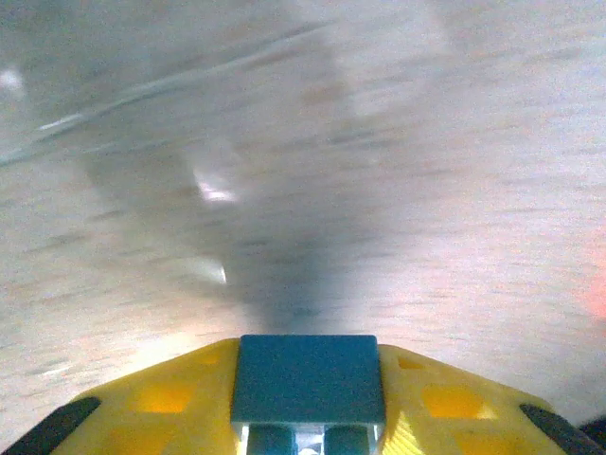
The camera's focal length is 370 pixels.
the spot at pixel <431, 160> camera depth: 0.081 m
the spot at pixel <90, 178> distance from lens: 0.063 m
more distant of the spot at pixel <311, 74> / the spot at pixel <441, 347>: The spot at pixel <441, 347>
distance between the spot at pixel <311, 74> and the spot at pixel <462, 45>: 0.027 m
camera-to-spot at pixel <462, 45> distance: 0.063 m
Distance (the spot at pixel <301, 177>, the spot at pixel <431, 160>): 0.030 m
